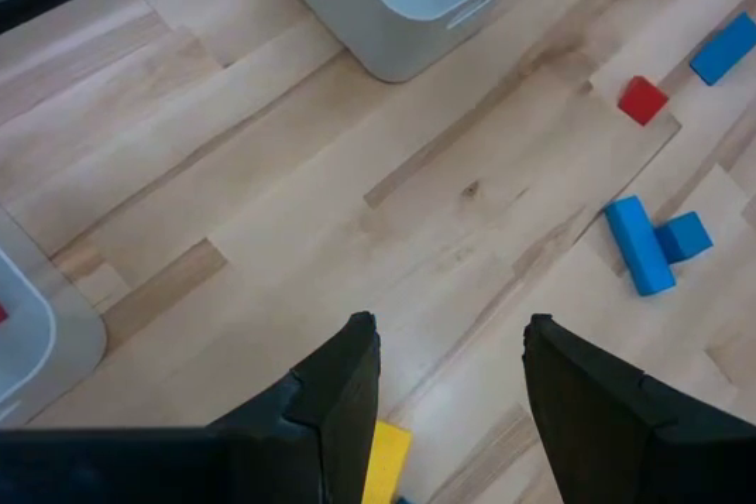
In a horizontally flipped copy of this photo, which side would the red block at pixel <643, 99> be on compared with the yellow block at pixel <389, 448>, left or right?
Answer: Left
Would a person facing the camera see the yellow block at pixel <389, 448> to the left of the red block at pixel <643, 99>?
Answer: No
